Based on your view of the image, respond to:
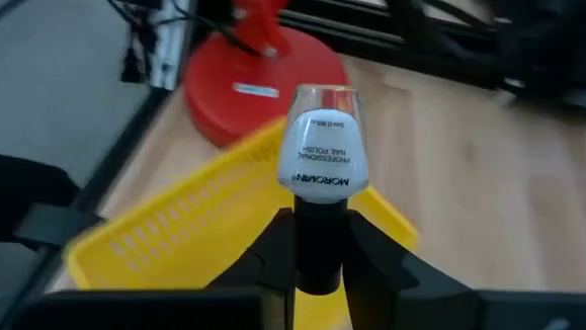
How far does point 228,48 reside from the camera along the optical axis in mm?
292

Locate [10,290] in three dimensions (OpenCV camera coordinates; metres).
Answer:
(-0.173, 0.076, 0.194)

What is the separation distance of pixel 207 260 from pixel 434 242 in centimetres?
16.3

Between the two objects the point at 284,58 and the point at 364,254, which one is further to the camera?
the point at 284,58

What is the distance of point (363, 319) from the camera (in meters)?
0.08

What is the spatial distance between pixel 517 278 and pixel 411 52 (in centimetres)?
22.3

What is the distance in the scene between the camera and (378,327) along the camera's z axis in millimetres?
68

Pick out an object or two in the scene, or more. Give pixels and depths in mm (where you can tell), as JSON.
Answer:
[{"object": "yellow bin", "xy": [166, 232], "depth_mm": 179}, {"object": "clear nail polish bottle", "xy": [324, 145]}]

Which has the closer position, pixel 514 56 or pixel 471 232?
pixel 471 232

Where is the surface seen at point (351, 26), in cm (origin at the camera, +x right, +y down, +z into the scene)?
(6.3, -14.7, 35.0)

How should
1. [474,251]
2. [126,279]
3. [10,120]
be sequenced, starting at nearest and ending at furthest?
[126,279] → [474,251] → [10,120]

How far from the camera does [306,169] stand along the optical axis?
0.09 meters

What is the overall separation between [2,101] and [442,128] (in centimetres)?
151.9

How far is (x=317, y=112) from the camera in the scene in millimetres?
86

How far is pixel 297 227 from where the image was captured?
0.09m

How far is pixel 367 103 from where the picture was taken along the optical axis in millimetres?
311

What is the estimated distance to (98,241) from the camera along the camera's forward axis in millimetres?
158

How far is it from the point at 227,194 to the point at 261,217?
3.5 cm
